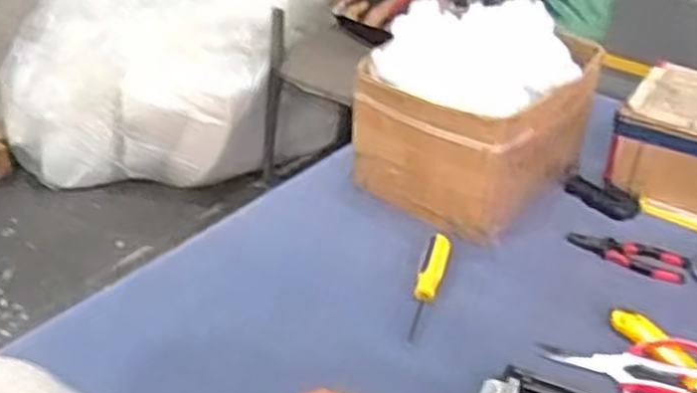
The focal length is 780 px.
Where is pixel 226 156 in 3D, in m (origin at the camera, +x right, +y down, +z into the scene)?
(-0.372, -0.121, 2.385)

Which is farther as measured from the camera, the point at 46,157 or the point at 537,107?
the point at 46,157

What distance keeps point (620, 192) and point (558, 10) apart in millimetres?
1625

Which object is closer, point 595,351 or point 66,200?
point 595,351

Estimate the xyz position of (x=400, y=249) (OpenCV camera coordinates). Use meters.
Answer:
(0.071, 0.073, 1.081)

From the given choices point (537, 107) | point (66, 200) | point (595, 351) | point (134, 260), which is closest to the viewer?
point (595, 351)

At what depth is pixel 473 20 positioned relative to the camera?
1127 mm

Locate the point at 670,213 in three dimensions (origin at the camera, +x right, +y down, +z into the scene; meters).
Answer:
(0.468, 0.025, 1.143)

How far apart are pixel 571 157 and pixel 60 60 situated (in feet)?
5.637

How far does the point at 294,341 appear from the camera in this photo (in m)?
0.919

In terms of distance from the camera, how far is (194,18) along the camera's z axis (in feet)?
7.464

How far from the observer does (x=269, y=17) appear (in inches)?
91.01

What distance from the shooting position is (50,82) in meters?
2.339

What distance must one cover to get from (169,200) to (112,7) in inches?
24.52

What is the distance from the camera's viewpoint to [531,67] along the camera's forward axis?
1058 mm

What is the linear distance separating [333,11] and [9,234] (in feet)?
3.863

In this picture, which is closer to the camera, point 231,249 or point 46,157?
point 231,249

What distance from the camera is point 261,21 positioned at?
236.9 cm

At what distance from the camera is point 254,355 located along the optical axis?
0.915 m

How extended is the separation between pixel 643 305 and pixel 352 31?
1660 millimetres

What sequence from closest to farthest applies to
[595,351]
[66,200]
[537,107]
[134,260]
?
1. [595,351]
2. [537,107]
3. [134,260]
4. [66,200]

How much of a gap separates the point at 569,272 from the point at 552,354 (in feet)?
0.526

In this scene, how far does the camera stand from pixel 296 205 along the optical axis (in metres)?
1.150
